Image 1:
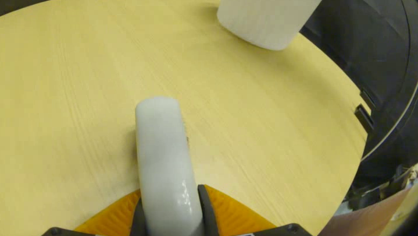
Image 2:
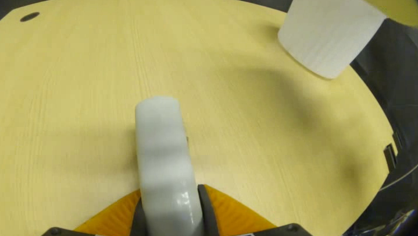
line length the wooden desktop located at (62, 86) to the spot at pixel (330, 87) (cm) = 48.1
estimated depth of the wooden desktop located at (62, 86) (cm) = 16.9
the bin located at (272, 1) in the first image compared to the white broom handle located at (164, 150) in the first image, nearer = white broom handle
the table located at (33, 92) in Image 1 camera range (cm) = 13.9
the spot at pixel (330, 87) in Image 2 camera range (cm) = 34.3
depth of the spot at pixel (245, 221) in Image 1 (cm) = 9.1
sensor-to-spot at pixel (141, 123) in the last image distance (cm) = 13.3
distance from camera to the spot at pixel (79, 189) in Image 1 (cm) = 12.3
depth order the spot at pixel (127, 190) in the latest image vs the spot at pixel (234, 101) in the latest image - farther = spot at pixel (234, 101) in the latest image
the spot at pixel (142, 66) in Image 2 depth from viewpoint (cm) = 22.1
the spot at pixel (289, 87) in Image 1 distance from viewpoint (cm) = 30.6
